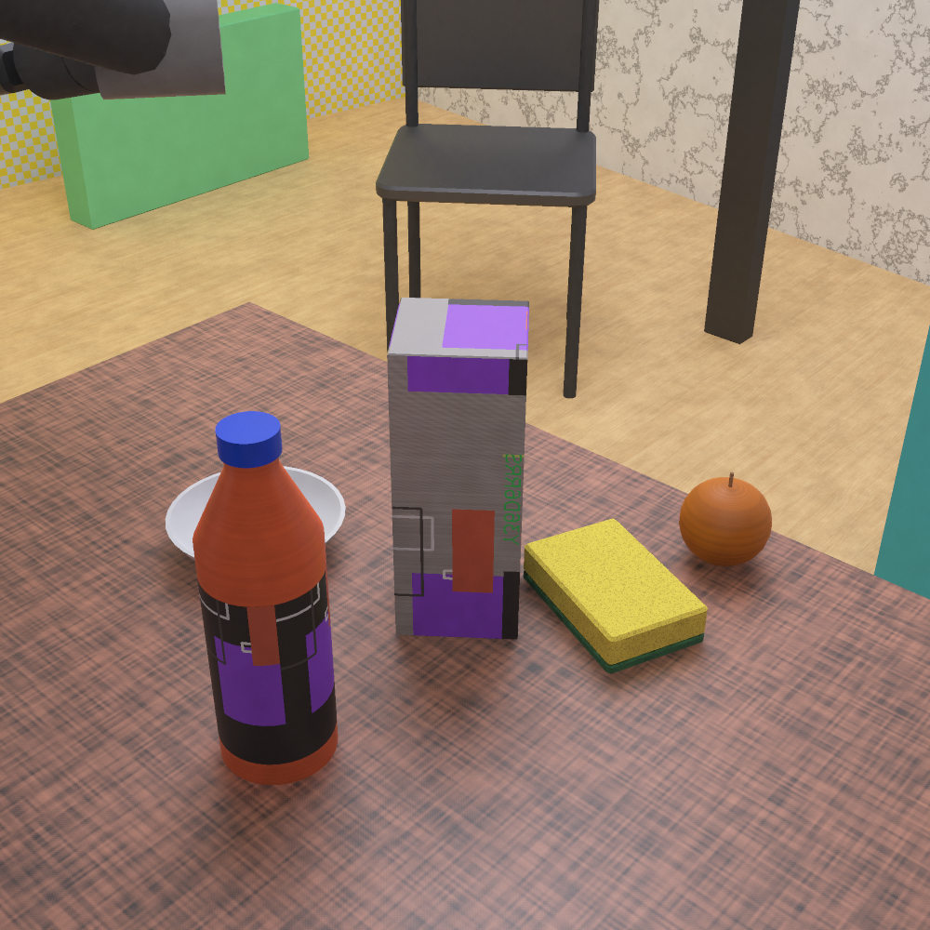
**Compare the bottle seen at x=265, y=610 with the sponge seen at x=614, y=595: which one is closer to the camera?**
bottle

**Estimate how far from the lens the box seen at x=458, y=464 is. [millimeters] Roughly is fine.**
700

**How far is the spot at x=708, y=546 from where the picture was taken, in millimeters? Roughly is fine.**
805

